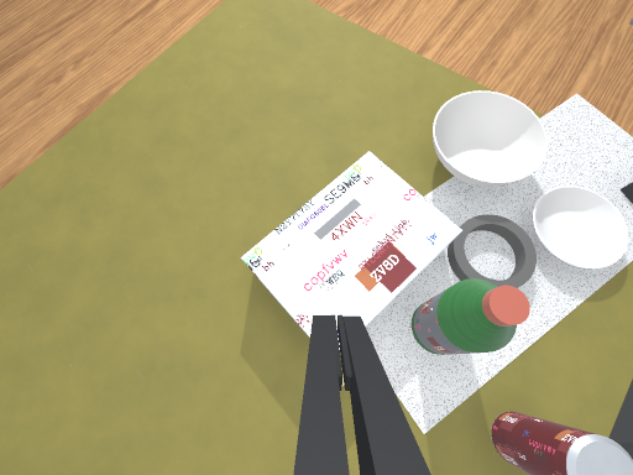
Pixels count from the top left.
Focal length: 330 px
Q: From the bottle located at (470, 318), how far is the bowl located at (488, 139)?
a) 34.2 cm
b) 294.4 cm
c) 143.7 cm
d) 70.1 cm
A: a
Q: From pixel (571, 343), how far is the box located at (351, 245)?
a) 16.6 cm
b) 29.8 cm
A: b
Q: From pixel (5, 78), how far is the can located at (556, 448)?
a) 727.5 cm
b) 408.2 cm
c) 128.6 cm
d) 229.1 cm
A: d
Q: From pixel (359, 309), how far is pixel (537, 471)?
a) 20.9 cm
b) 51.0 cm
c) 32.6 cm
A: a
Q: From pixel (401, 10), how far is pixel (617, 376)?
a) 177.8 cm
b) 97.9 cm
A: a
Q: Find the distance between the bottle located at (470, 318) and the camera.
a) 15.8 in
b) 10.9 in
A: b
